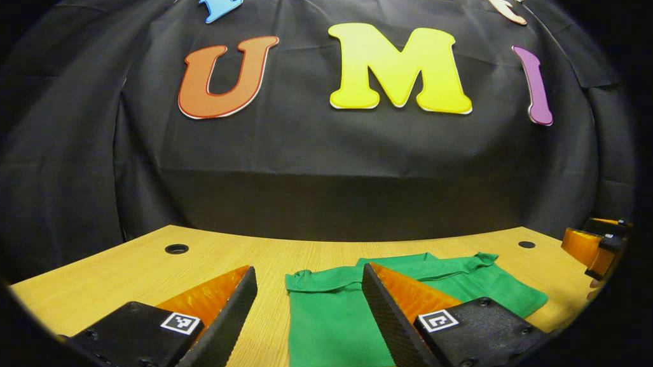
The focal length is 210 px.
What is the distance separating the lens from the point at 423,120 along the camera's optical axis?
14.45 inches

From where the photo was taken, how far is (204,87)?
38.5cm

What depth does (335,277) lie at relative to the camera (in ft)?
0.92

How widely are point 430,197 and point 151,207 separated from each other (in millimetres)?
687

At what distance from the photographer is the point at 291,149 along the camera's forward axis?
1.272ft

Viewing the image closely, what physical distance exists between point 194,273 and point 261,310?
0.14m

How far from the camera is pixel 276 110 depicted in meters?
0.39

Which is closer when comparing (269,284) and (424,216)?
(269,284)

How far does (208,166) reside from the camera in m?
0.38

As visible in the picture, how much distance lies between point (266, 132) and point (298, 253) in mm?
280

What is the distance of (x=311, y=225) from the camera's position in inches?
16.00

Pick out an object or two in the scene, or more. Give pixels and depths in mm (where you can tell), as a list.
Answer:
- shirt [348, 318]: 187 mm
- small black-and-white square marker [180, 323]
- wooden table [119, 273]

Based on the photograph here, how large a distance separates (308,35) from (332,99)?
24.0 centimetres

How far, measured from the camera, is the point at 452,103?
0.35 metres

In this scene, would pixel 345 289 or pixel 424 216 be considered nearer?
pixel 345 289

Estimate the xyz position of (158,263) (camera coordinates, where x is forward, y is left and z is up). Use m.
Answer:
(0.242, 0.296, -0.163)

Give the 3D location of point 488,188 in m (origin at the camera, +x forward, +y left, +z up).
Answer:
(0.369, -0.384, -0.013)

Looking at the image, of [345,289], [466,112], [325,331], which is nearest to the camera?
[325,331]
